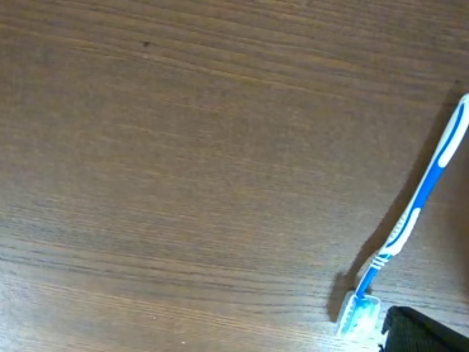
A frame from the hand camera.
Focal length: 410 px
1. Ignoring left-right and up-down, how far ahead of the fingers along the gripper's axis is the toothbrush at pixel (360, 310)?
about 15.9 centimeters
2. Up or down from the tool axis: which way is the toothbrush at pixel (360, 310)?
down
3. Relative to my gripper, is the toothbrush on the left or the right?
right
